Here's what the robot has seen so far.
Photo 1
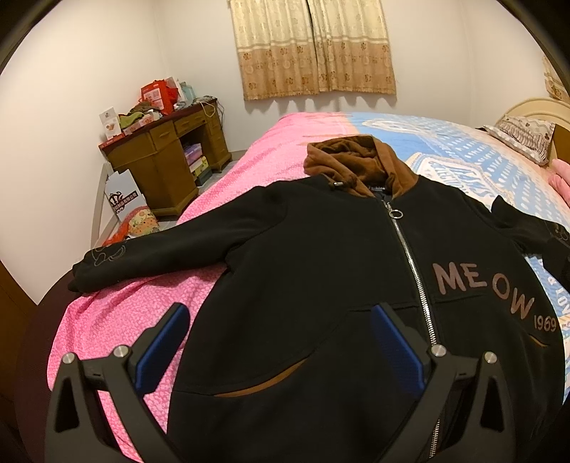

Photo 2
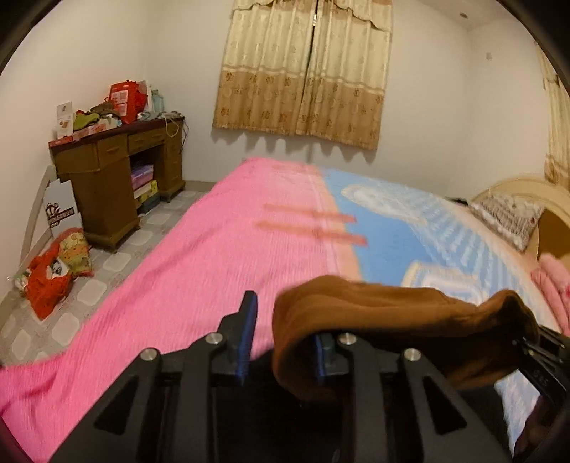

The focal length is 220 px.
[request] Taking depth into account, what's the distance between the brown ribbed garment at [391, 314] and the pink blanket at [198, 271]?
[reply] approx. 0.28 m
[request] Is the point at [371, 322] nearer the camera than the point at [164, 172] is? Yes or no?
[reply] yes
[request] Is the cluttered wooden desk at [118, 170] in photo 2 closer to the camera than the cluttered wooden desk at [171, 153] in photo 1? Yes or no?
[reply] yes
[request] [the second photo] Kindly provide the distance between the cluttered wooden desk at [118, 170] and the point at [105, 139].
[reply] approx. 0.23 m
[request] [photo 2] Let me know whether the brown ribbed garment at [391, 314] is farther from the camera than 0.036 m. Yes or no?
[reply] yes
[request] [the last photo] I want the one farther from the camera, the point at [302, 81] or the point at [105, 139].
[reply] the point at [302, 81]
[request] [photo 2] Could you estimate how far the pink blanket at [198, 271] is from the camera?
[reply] approx. 0.31 m
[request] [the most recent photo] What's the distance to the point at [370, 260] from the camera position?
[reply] approx. 0.39 m
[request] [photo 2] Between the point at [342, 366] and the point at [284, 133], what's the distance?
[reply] approx. 1.77 m
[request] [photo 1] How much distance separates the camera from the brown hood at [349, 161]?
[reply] approx. 0.37 m
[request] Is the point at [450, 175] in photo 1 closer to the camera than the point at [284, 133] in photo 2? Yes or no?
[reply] yes
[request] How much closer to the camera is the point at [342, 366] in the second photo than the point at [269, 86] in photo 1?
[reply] 1.49 m
